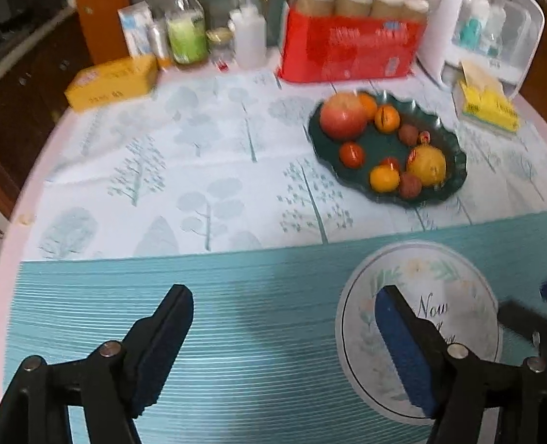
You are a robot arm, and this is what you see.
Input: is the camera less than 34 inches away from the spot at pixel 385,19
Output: Yep
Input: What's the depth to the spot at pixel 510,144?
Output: Approx. 17.0 inches
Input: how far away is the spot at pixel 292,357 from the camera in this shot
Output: Approx. 10.0 inches
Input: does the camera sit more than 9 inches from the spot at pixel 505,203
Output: Yep
